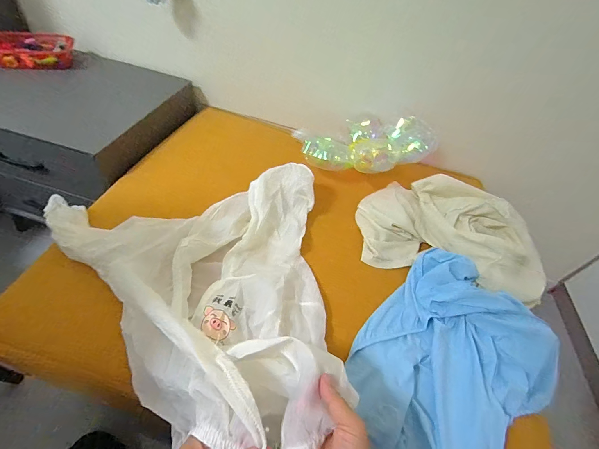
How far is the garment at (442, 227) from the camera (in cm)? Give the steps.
Opposite edges: (355, 214), (542, 263)
True span ≈ 37.6 cm
Span in the image = √((542 - 355)² + (263 - 214)²) = 193 px
Focal length ≈ 300 px
Depth = focal length · true span / span in the image = 300 · 37.6 / 193 = 58.4 cm
